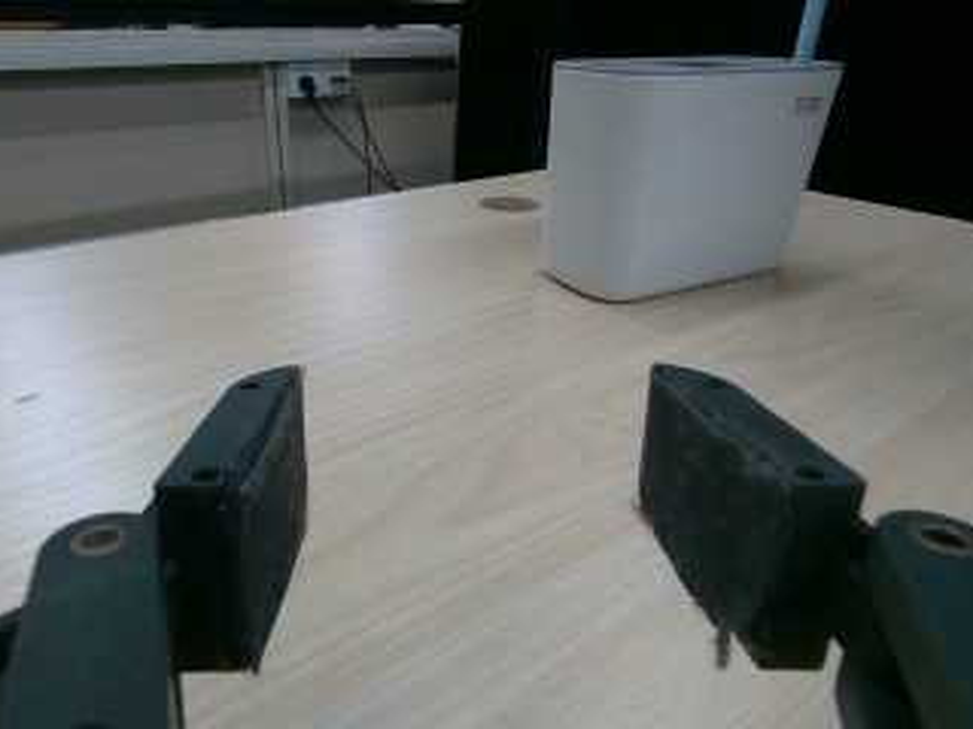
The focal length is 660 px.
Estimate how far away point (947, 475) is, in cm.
22.1
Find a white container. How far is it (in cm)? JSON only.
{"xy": [685, 138], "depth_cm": 30.8}
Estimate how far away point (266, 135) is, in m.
1.606
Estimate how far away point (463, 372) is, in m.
0.278
